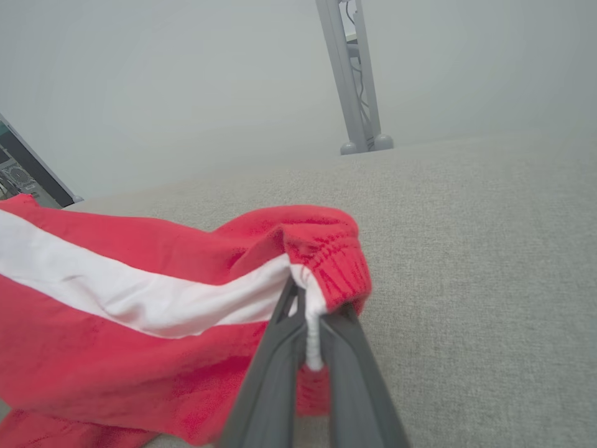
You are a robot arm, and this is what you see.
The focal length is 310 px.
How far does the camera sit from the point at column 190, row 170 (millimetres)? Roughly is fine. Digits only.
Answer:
856
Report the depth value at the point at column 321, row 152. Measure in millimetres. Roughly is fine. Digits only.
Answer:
709
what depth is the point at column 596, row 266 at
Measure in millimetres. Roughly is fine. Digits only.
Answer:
167
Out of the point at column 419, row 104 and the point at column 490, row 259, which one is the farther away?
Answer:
point at column 419, row 104
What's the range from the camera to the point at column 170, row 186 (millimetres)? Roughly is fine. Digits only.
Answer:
487
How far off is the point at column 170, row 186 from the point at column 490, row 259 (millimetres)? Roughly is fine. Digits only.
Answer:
444
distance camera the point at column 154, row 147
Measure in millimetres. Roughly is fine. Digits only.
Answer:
835
